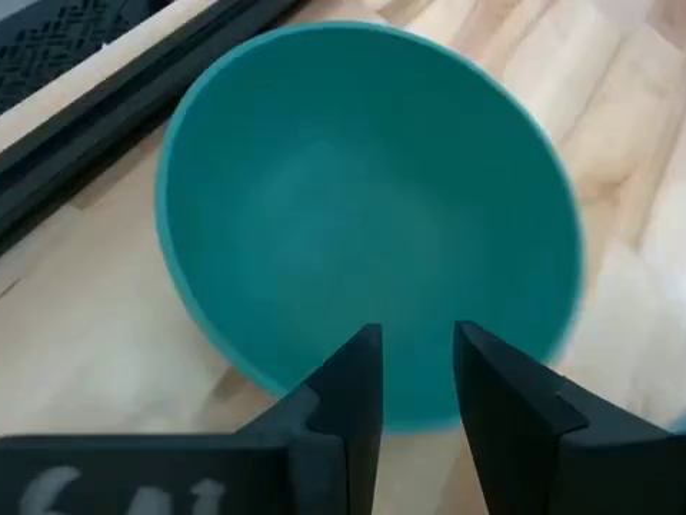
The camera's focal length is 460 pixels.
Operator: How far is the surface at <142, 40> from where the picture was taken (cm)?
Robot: 22.4 cm
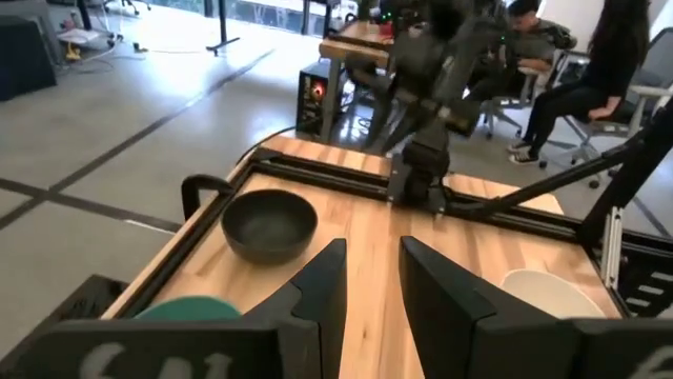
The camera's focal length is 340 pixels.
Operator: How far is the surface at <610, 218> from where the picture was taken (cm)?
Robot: 64.8 cm
